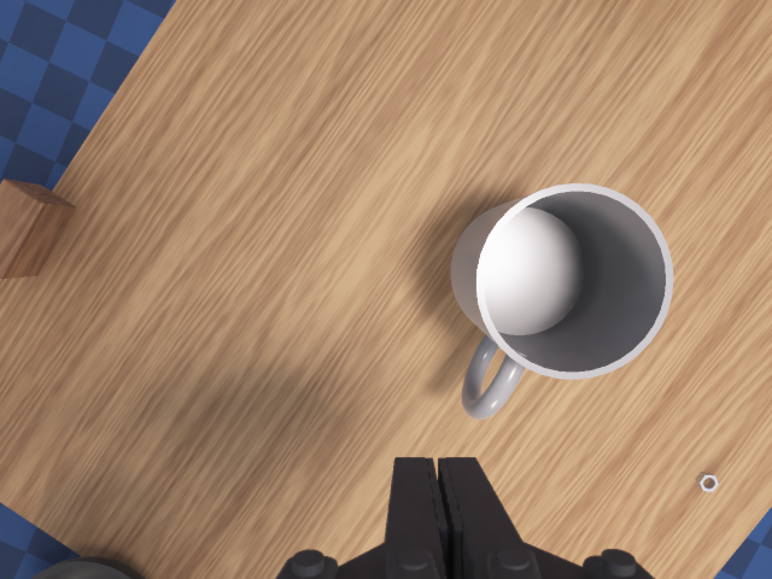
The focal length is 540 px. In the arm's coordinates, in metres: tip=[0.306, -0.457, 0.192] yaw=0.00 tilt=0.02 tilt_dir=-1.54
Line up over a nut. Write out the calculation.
Nut: at (709, 485)
Going straight down, the gripper lands at: (408, 348)
Gap right in the picture ~ 0.175 m
Gap up in the picture ~ -0.083 m
Picture right, in the arm's axes = (cos(yaw), sin(yaw)) = (cos(0.00), sin(0.00)) = (1.000, 0.000)
Picture up, in the arm's axes = (-sin(yaw), cos(yaw)) = (0.000, 1.000)
Move = gap right * picture right + gap up * picture up = 0.175 * (1.000, 0.000) + (-0.083) * (0.000, 1.000) = (0.175, -0.083) m
New position = tip + move = (0.306, -0.457) + (0.175, -0.083) = (0.481, -0.540) m
Length of the move = sqrt(0.175**2 + (-0.083)**2) = 0.194 m
Lined up before moving (within 0.02 m)? 0.194 >= 0.02, so no
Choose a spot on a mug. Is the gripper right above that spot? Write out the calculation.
Mug: at (559, 287)
Going straight down, the gripper lands at: (408, 348)
Gap right in the picture ~ 0.085 m
Gap up in the picture ~ 0.034 m
Picture right, in the arm's axes = (cos(yaw), sin(yaw)) = (cos(0.00), sin(0.00)) = (1.000, 0.000)
Picture up, in the arm's axes = (-sin(yaw), cos(yaw)) = (0.000, 1.000)
Move = gap right * picture right + gap up * picture up = 0.085 * (1.000, 0.000) + 0.034 * (0.000, 1.000) = (0.085, 0.034) m
New position = tip + move = (0.306, -0.457) + (0.085, 0.034) = (0.391, -0.423) m
Length of the move = sqrt(0.085**2 + 0.034**2) = 0.092 m
Lined up (within 0.02 m)? 0.092 >= 0.02, so no
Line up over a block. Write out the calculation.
Block: at (29, 227)
Going straight down, the gripper lands at: (408, 348)
Gap right in the picture ~ -0.196 m
Gap up in the picture ~ 0.070 m
Picture right, in the arm's axes = (cos(yaw), sin(yaw)) = (cos(0.00), sin(0.00)) = (1.000, 0.000)
Picture up, in the arm's axes = (-sin(yaw), cos(yaw)) = (0.000, 1.000)
Move = gap right * picture right + gap up * picture up = -0.196 * (1.000, 0.000) + 0.070 * (0.000, 1.000) = (-0.196, 0.070) m
New position = tip + move = (0.306, -0.457) + (-0.196, 0.070) = (0.110, -0.387) m
Length of the move = sqrt((-0.196)**2 + 0.070**2) = 0.208 m
Lined up before moving (within 0.02 m)? 0.208 >= 0.02, so no
